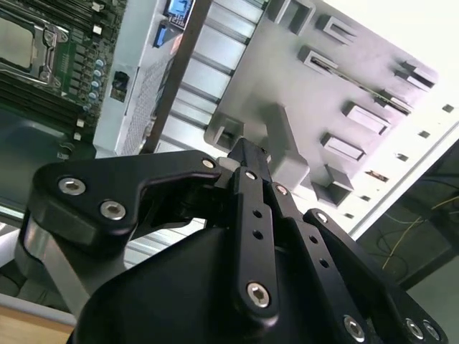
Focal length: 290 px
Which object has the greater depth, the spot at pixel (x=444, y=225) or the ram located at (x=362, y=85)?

spot at pixel (x=444, y=225)

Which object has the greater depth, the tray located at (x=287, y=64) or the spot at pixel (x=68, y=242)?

tray located at (x=287, y=64)

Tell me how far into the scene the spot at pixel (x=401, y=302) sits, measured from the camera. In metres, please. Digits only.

0.088

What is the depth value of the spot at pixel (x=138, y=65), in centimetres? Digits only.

17.7

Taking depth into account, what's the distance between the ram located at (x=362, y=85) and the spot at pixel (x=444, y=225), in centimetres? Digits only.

138.7

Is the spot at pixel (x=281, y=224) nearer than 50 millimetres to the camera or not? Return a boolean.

false

